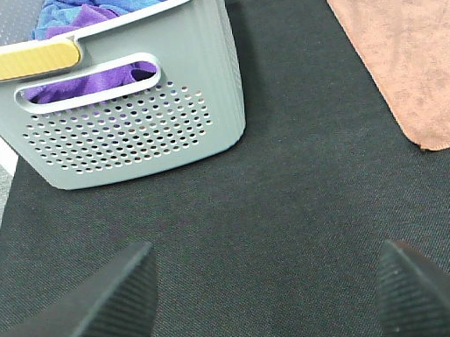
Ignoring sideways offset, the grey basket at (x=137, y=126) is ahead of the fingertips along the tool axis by 28.4 cm.
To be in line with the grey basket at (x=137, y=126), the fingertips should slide 11.4 cm left.
